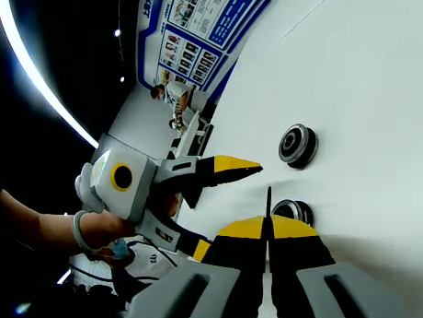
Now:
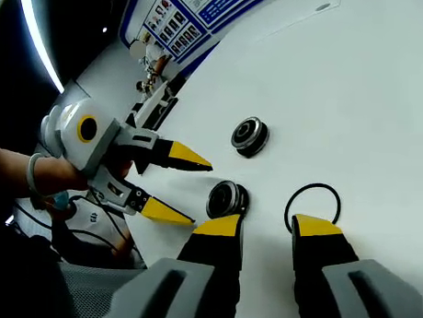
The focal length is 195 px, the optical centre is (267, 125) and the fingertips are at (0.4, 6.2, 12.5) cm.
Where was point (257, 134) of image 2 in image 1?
[305, 141]
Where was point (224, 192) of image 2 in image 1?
[285, 213]
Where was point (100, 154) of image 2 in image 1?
[143, 198]
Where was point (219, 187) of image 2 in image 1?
[278, 209]
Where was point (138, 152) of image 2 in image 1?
[182, 182]
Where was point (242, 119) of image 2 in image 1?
[285, 130]
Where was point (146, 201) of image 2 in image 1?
[197, 244]
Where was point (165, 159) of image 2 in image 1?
[212, 177]
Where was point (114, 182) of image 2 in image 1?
[161, 227]
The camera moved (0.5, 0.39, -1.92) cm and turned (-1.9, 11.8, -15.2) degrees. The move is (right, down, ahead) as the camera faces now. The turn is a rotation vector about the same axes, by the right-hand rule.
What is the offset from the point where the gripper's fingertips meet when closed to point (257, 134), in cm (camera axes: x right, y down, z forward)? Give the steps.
Same point in image 1: (305, 141)
Lens distortion: small
With the camera's turn undone = (305, 141) rotated by (1.9, -11.8, 15.2) degrees = (260, 138)
Parallax in y = 138 - 134 = 4 px, too small to triangulate
Depth: about 20.0 cm
Right of the camera = (x - centre x) * depth / focal length = (257 - 267) * 20.0 / 195 = -1.0 cm
Down from the camera = (y - centre y) * depth / focal length = (134 - 125) * 20.0 / 195 = 0.9 cm
Offset = (right, down, depth) - fingertips = (-1.0, 0.9, 20.0) - (0.4, 6.2, 12.5) = (-1.4, -5.3, 7.5) cm
Would closing now pinch that exact spot? no
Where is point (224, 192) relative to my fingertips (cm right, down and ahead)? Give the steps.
Same point in image 1: (285, 213)
Lens distortion: too large to triangulate
Depth: about 16.9 cm
Right of the camera: about -3.9 cm
Down from the camera: about 6.2 cm
Offset = (right, down, depth) - fingertips = (-3.9, 6.2, 16.9) - (0.4, 6.2, 12.5) = (-4.3, 0.0, 4.4) cm
Would closing now pinch that exact spot? no
